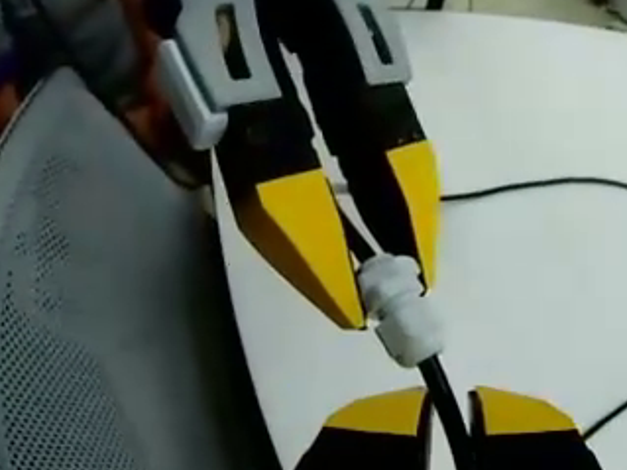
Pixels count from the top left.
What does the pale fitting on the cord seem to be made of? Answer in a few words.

Light-coloured plastic

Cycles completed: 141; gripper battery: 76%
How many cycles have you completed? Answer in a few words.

141 cycles

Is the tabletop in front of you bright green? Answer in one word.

No

How far from the gland located at (x=401, y=313) is the spot at (x=148, y=364)?

About 21.2cm.

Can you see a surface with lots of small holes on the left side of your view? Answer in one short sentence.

Yes, there is a grey surface with many small holes on the left.

how far the spot at (x=111, y=59) from the spot at (x=346, y=244)

Roughly 66.9cm.

The spot at (x=539, y=421) is how far from the camera?

It's 7.6cm away.

